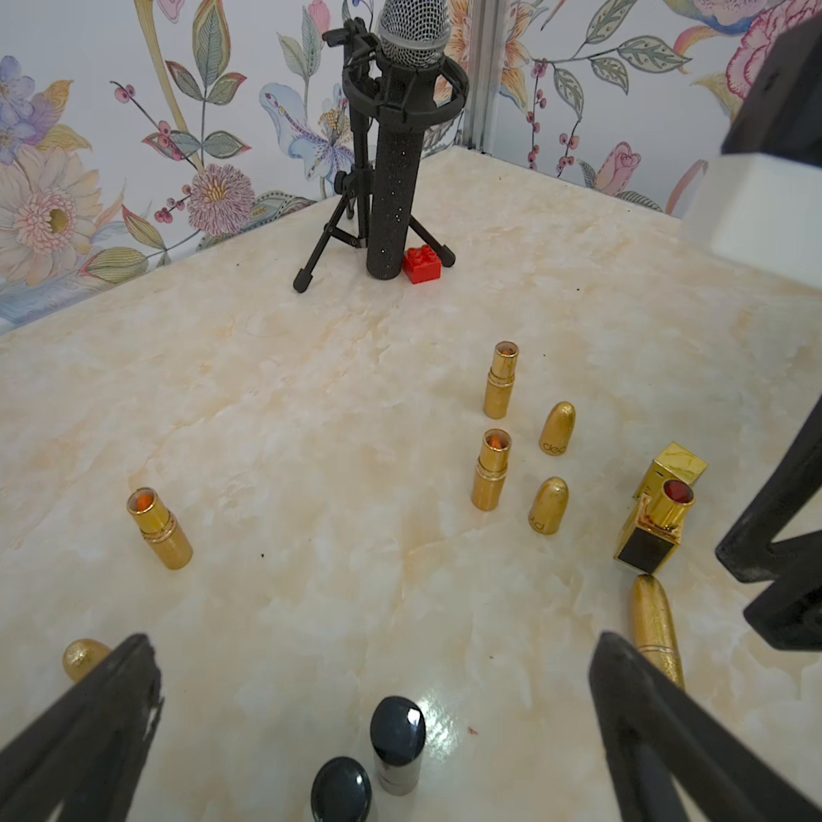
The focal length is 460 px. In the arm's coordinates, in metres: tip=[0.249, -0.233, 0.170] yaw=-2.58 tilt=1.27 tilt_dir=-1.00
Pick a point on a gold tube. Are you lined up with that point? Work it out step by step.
Gold tube: pixel (653, 618)
Where the gripper would land, going straight down: (384, 761)
Error right in the picture ≈ 0.139 m
Error up in the picture ≈ 0.063 m
Picture right, in the arm's axes = (cos(yaw), sin(yaw)) = (cos(-2.58), sin(-2.58)) = (-0.846, -0.533)
Picture up, in the arm's axes = (-sin(yaw), cos(yaw)) = (0.533, -0.846)
Move = error right * picture right + error up * picture up = 0.139 * (-0.846, -0.533) + 0.063 * (0.533, -0.846) = (-0.084, -0.127) m
Target = tip + move = (0.249, -0.233) + (-0.084, -0.127) = (0.165, -0.360) m
Distance to move = sqrt((-0.084)^2 + (-0.127)^2) = 0.152 m
Lined up (within 0.02 m)? 0.152 >= 0.02, so no
